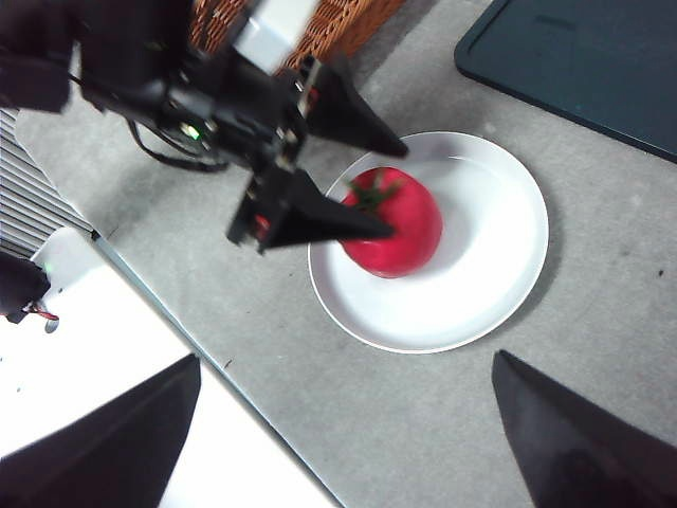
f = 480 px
Q: What lateral correction lines the TCP up with the tomato near (407, 228)? (in centimetres)
A: right 4.1
Q: Should the hand be moved left or right to match up with the plate near (488, 265)?
A: right
Q: Given the gripper's current pointing direction, how far ahead of the fingertips is the tomato near (407, 228)? (in centimetres) Number only.
A: 20.5
Q: How far forward along the gripper's pointing direction does the plate near (488, 265) sit relative to the gripper's fingertips? (in centimetres) Number only.
A: 22.2
